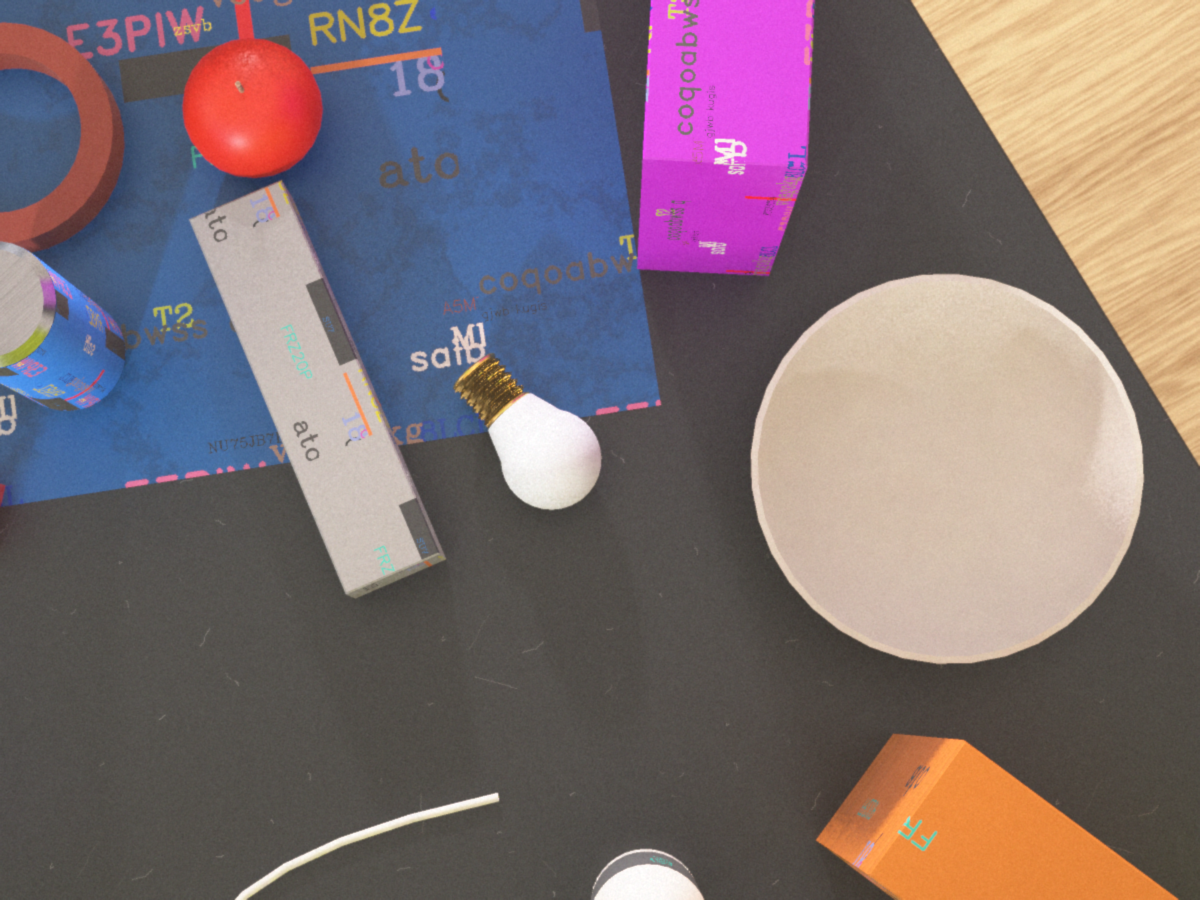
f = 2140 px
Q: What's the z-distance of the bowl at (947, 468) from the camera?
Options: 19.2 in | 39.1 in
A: 39.1 in
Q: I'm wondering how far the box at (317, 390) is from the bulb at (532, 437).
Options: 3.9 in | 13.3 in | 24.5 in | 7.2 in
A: 3.9 in
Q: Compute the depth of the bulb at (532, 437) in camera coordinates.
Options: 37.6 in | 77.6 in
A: 37.6 in
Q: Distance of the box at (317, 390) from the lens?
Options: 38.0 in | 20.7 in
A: 38.0 in
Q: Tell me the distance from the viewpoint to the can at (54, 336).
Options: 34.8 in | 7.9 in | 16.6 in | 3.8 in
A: 34.8 in
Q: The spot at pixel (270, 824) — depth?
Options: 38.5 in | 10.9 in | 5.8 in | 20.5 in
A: 38.5 in
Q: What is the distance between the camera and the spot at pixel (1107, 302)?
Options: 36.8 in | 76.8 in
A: 76.8 in
